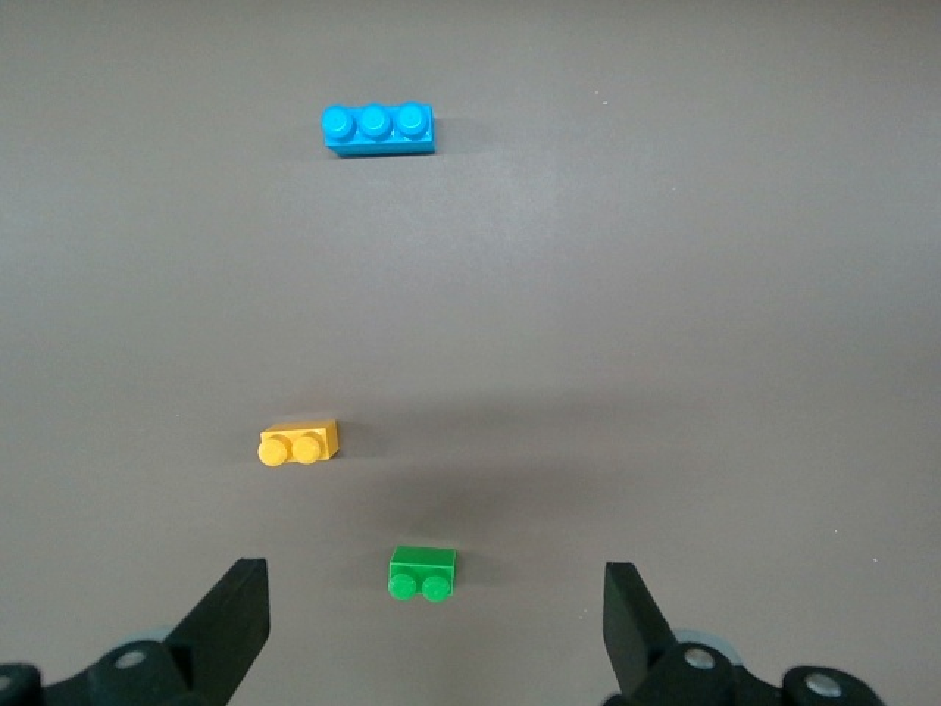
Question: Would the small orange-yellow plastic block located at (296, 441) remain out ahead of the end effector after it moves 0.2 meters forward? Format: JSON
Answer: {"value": true}

